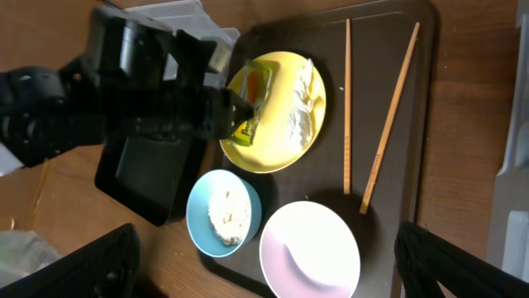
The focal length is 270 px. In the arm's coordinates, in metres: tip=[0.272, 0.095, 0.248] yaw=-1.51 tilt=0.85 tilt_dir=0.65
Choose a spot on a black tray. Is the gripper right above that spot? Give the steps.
Black tray: at (309, 36)
Where the gripper would land: (382, 224)
Gap right in the picture ~ -0.076 m
Gap up in the picture ~ 0.270 m
Picture right, in the arm's axes = (cos(yaw), sin(yaw)) = (cos(-1.51), sin(-1.51)) = (0.061, -0.998)
Picture up, in the arm's axes = (-sin(yaw), cos(yaw)) = (0.998, 0.061)
Move = gap right * picture right + gap up * picture up = -0.076 * (0.061, -0.998) + 0.270 * (0.998, 0.061) = (0.265, 0.092) m
New position = tip + move = (0.272, 0.095) + (0.265, 0.092) = (0.537, 0.187) m
Distance to move = sqrt(0.265**2 + 0.092**2) = 0.281 m
Lined up (within 0.02 m)? 0.281 >= 0.02, so no
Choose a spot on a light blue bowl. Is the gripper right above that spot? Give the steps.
Light blue bowl: at (219, 178)
Where the gripper would land: (382, 224)
Gap right in the picture ~ -0.216 m
Gap up in the picture ~ 0.062 m
Picture right, in the arm's axes = (cos(yaw), sin(yaw)) = (cos(-1.51), sin(-1.51)) = (0.061, -0.998)
Picture up, in the arm's axes = (-sin(yaw), cos(yaw)) = (0.998, 0.061)
Move = gap right * picture right + gap up * picture up = -0.216 * (0.061, -0.998) + 0.062 * (0.998, 0.061) = (0.049, 0.219) m
New position = tip + move = (0.272, 0.095) + (0.049, 0.219) = (0.321, 0.314) m
Distance to move = sqrt(0.049**2 + 0.219**2) = 0.224 m
Lined up (within 0.02 m)? 0.224 >= 0.02, so no
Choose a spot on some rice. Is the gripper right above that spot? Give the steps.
Rice: at (228, 211)
Where the gripper would land: (382, 224)
Gap right in the picture ~ -0.214 m
Gap up in the picture ~ 0.014 m
Picture right, in the arm's axes = (cos(yaw), sin(yaw)) = (cos(-1.51), sin(-1.51)) = (0.061, -0.998)
Picture up, in the arm's axes = (-sin(yaw), cos(yaw)) = (0.998, 0.061)
Move = gap right * picture right + gap up * picture up = -0.214 * (0.061, -0.998) + 0.014 * (0.998, 0.061) = (0.001, 0.214) m
New position = tip + move = (0.272, 0.095) + (0.001, 0.214) = (0.273, 0.309) m
Distance to move = sqrt(0.001**2 + 0.214**2) = 0.214 m
Lined up (within 0.02 m)? 0.214 >= 0.02, so no
